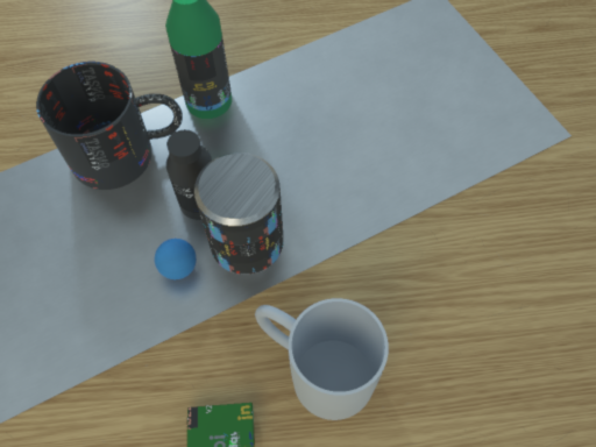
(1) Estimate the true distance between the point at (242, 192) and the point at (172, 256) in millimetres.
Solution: 104
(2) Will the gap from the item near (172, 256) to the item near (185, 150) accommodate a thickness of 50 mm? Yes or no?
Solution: no
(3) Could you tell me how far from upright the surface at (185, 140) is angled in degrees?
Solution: 90
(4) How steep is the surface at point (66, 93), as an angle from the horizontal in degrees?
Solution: 90
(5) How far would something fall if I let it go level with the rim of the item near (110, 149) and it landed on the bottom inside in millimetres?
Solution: 93
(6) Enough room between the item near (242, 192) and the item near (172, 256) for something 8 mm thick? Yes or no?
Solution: yes
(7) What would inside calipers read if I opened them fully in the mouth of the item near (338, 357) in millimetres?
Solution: 72
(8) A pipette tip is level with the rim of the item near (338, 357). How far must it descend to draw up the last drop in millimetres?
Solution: 93
